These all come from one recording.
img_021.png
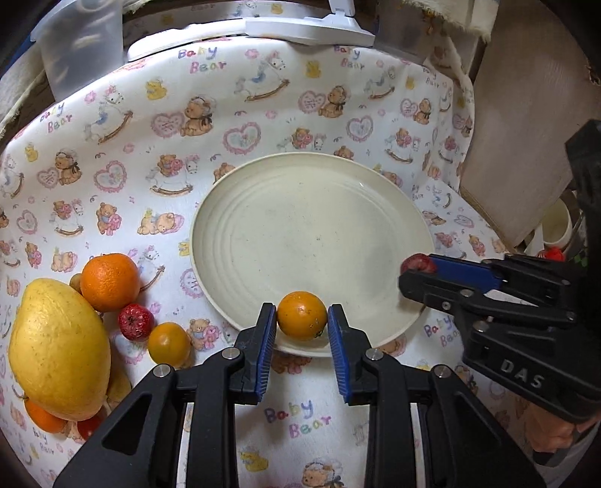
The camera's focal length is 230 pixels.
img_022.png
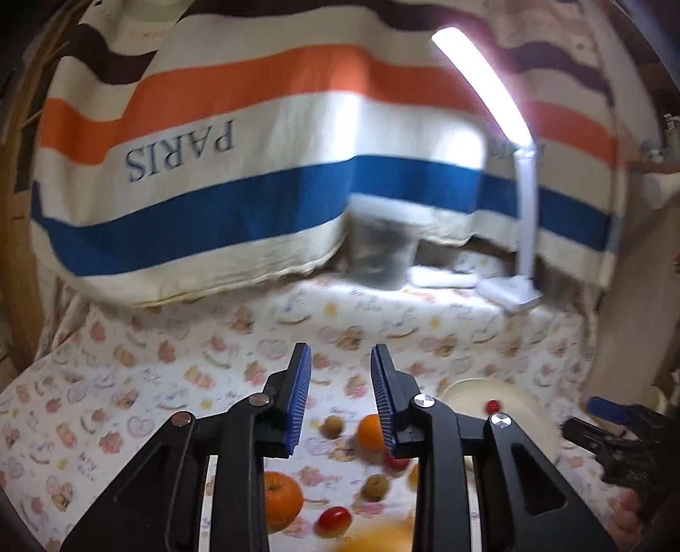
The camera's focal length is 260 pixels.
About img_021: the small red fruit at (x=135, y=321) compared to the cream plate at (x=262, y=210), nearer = the small red fruit
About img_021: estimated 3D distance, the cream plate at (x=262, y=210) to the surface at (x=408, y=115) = 211 mm
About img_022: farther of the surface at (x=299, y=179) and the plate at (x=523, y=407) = the plate at (x=523, y=407)
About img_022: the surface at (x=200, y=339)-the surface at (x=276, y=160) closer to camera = the surface at (x=276, y=160)
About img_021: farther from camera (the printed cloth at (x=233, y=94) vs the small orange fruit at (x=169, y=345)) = the printed cloth
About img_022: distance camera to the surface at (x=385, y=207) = 268 mm
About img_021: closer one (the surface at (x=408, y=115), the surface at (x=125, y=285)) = the surface at (x=125, y=285)
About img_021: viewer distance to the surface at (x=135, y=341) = 127 mm
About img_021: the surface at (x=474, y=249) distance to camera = 222 mm
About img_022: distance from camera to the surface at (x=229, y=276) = 243 mm
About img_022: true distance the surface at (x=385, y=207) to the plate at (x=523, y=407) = 356 mm
